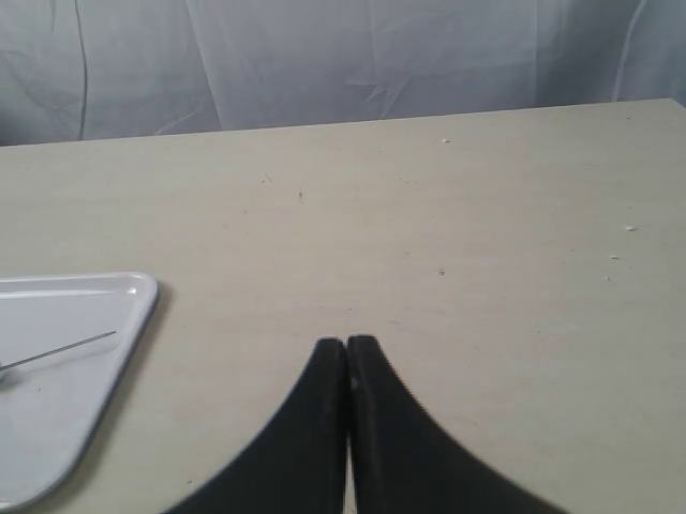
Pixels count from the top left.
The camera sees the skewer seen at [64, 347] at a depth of 380 mm.
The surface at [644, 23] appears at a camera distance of 701 mm.
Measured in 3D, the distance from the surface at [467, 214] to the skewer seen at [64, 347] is 338 mm.
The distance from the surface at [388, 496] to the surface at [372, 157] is 536 mm.
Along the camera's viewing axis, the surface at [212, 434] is 310 mm out.
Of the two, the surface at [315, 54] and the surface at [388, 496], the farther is the surface at [315, 54].
